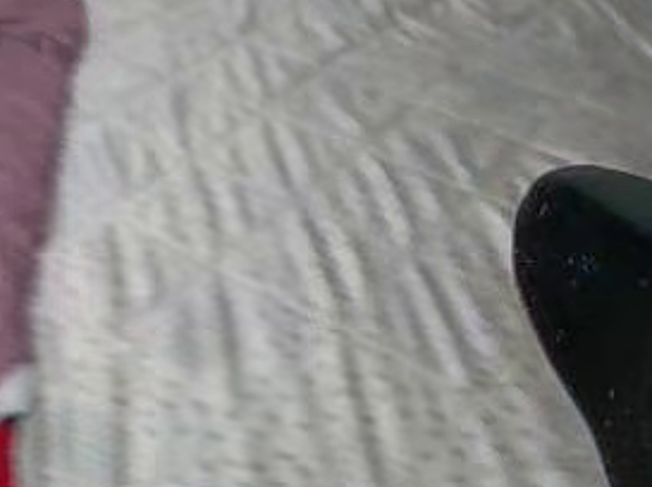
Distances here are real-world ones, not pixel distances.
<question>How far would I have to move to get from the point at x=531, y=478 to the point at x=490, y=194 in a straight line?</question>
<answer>about 25.9 cm</answer>
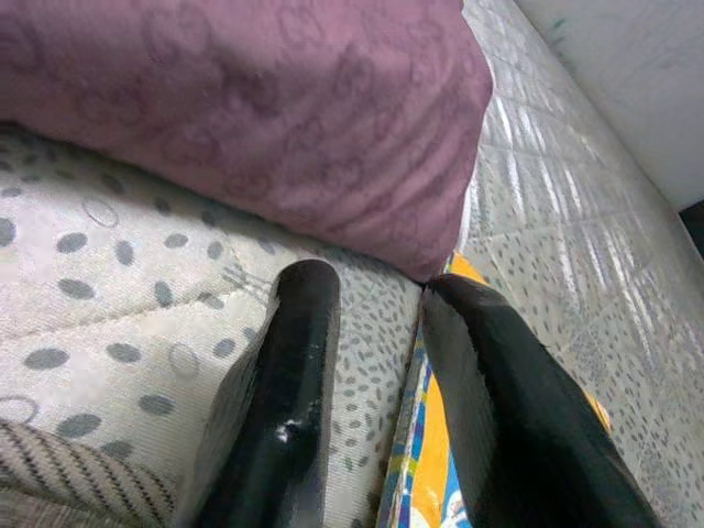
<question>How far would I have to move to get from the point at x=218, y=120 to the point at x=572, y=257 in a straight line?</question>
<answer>about 35.2 cm</answer>
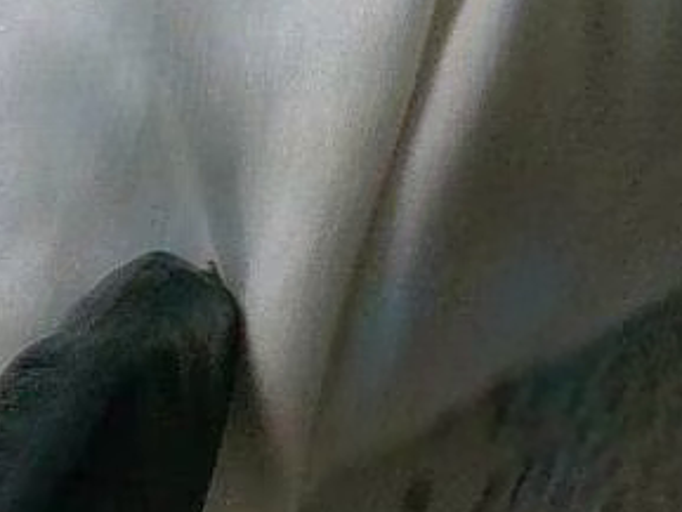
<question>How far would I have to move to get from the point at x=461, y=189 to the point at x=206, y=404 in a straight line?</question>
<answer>about 3.2 cm</answer>
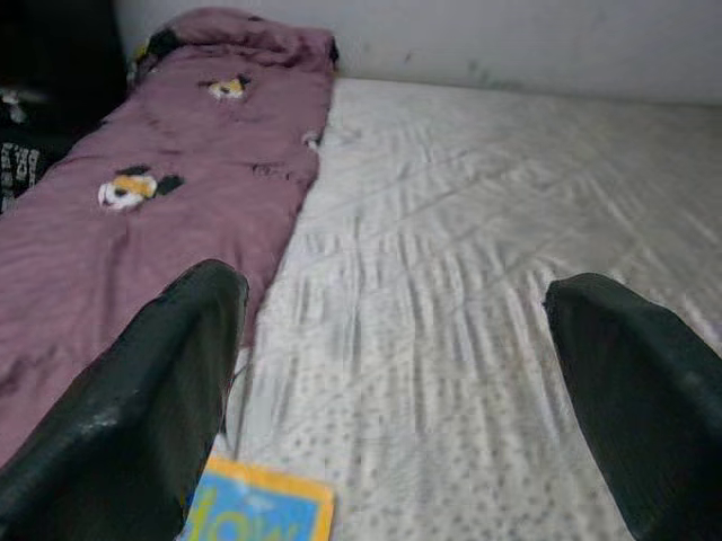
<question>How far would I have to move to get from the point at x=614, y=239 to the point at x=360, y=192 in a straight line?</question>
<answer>about 43.4 cm</answer>
